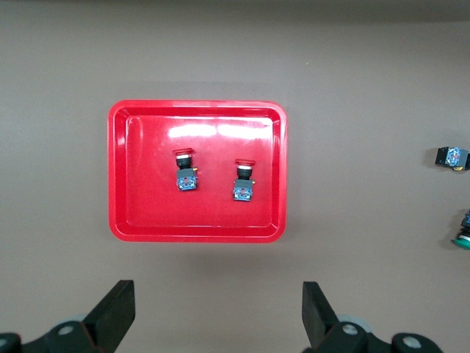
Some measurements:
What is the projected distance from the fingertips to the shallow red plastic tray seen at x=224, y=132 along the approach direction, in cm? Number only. 40
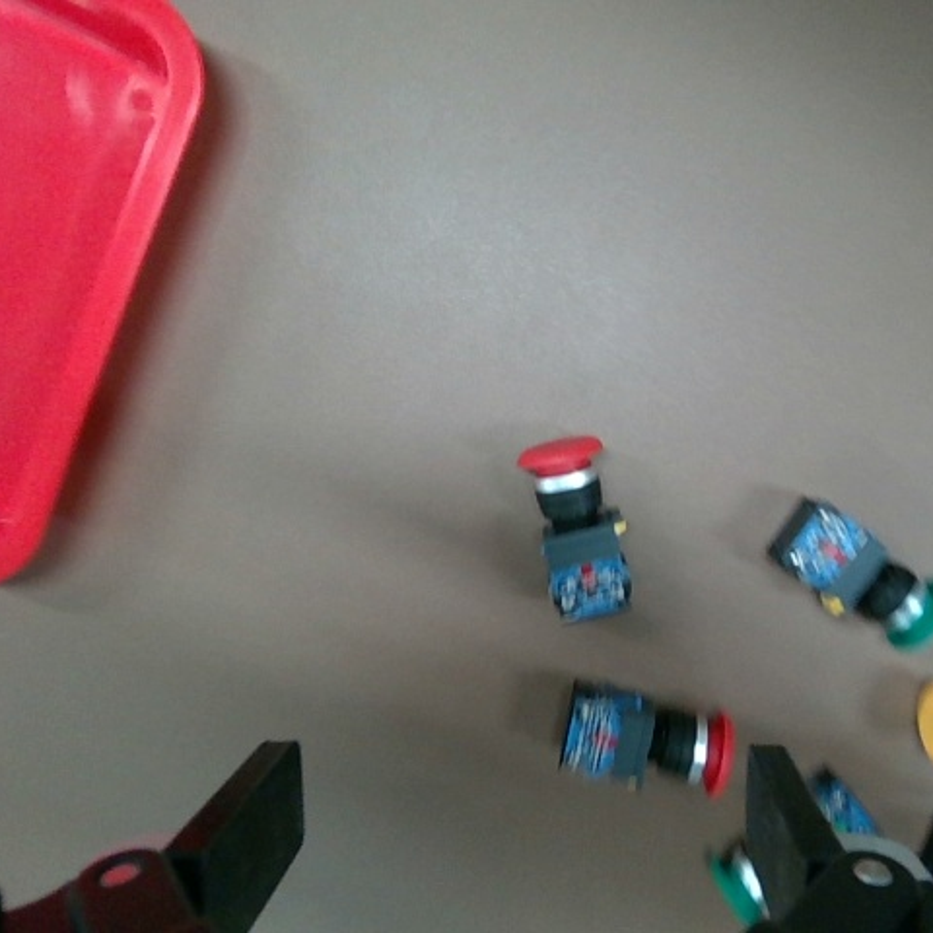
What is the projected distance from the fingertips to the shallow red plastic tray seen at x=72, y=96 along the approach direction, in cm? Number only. 18
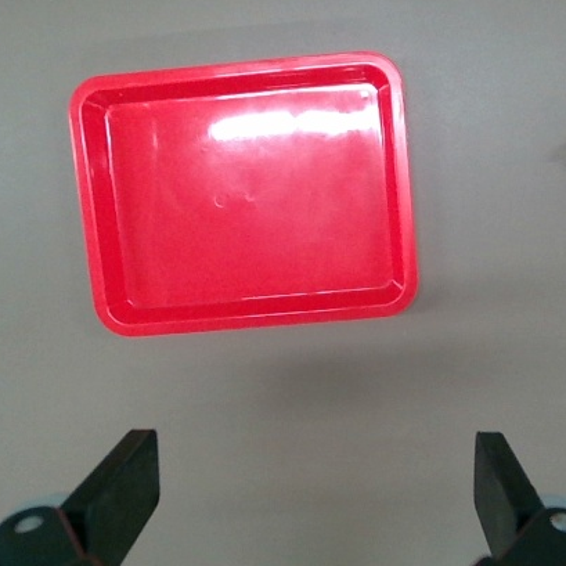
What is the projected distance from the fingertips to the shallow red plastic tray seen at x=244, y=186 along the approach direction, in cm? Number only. 40
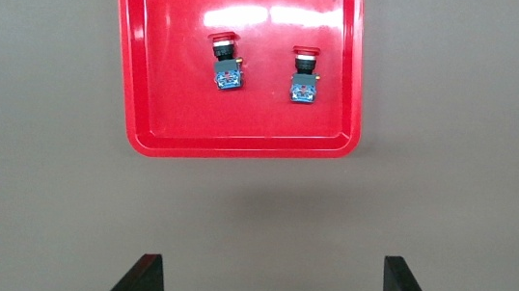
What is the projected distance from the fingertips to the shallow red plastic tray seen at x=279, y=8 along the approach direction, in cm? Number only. 38
